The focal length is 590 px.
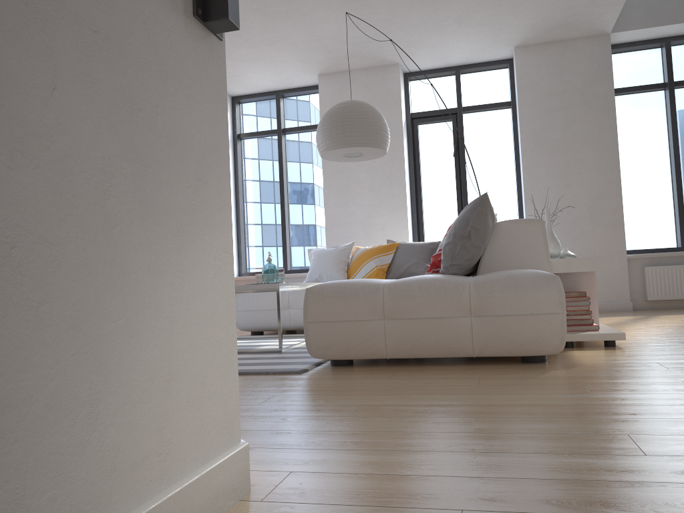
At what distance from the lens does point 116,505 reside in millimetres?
796

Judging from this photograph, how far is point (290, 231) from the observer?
7.71 m

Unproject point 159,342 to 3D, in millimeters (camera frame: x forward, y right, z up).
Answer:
(923, -284, -134)

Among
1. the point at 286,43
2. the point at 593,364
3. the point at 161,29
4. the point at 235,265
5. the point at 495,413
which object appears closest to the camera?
the point at 161,29

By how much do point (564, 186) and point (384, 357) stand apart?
440 centimetres

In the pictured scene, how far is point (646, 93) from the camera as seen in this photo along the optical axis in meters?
6.73

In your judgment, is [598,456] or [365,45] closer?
[598,456]

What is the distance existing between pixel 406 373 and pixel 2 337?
2161mm

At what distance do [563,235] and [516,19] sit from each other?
7.58 ft

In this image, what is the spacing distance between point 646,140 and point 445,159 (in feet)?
7.36

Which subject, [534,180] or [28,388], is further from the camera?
[534,180]

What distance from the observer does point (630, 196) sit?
672 cm

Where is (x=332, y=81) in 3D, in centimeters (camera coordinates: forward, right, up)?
(716, -11, 212)

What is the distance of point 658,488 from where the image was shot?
42.8 inches

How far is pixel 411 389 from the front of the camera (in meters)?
2.25

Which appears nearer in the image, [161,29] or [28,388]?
[28,388]

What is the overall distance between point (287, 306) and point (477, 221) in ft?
8.35

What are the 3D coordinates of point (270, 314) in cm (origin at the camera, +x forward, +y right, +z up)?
(528, -63, -52)

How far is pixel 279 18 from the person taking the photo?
18.6ft

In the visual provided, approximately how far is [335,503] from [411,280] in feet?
6.15

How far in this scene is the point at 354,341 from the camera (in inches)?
114

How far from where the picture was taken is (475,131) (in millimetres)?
7178

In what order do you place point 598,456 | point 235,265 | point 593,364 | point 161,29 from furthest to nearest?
point 235,265 > point 593,364 > point 598,456 > point 161,29
